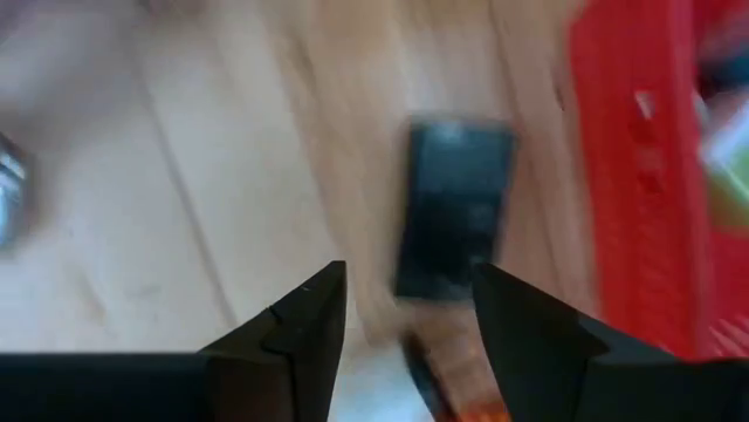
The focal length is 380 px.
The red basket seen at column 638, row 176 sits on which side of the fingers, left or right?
To line up with the red basket seen at column 638, row 176, the gripper must shift right.
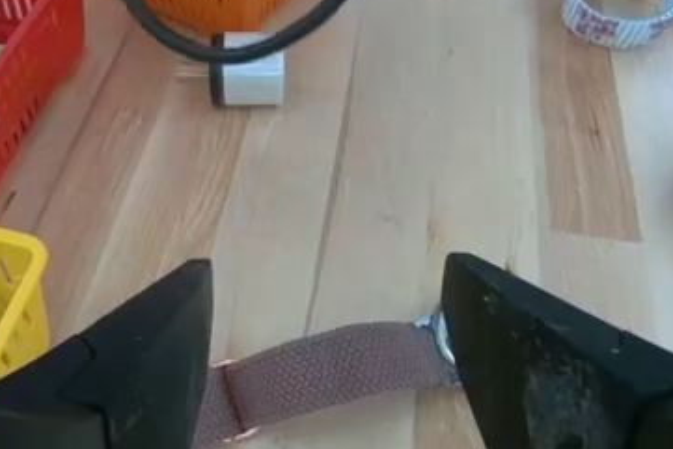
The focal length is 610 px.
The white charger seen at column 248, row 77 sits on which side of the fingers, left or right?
To line up with the white charger seen at column 248, row 77, the gripper must shift left.
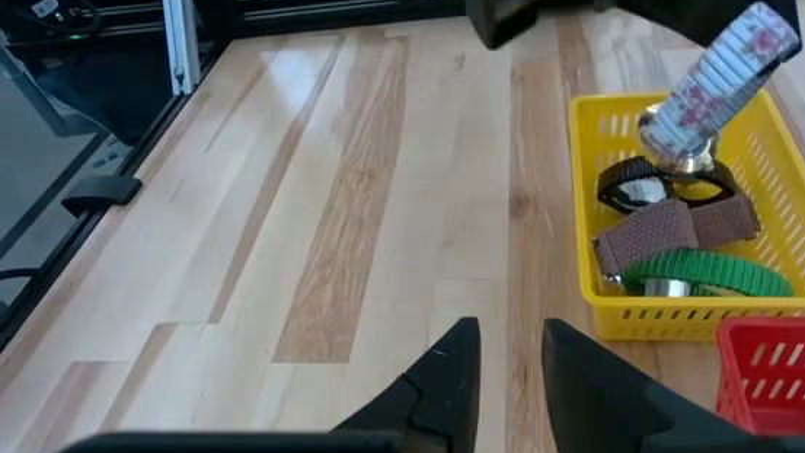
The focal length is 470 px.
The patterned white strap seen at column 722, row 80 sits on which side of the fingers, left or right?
To line up with the patterned white strap seen at column 722, row 80, the gripper must shift right.
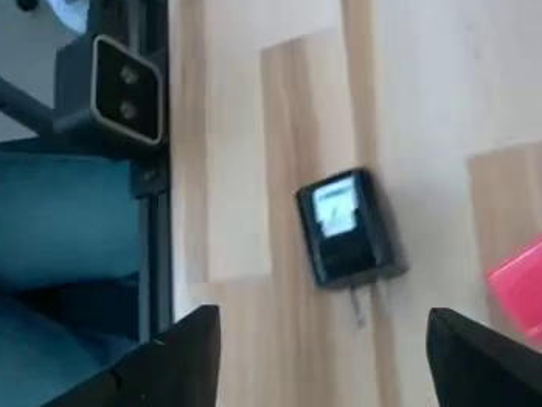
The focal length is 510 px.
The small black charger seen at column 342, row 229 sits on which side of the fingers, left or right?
To line up with the small black charger seen at column 342, row 229, the gripper must shift right.
